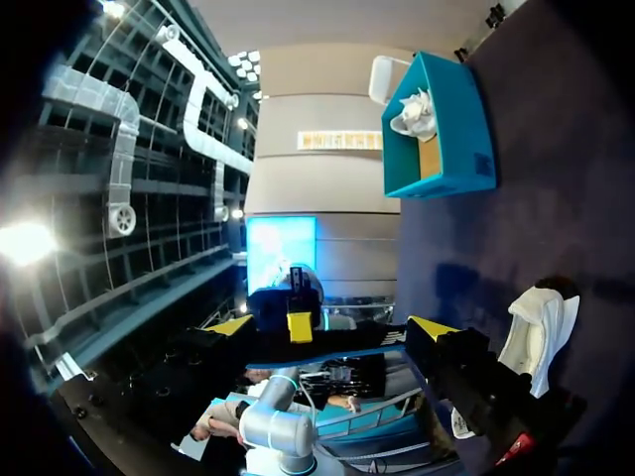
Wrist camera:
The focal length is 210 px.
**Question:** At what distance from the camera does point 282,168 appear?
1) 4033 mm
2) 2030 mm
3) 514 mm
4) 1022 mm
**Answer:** 2

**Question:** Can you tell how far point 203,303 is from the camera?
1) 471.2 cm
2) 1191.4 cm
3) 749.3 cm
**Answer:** 1

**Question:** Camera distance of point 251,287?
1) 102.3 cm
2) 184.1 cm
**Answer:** 2

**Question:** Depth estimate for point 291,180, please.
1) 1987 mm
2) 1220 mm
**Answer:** 1

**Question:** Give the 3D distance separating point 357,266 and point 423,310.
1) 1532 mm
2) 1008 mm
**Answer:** 1

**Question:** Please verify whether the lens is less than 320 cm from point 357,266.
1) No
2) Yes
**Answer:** 2

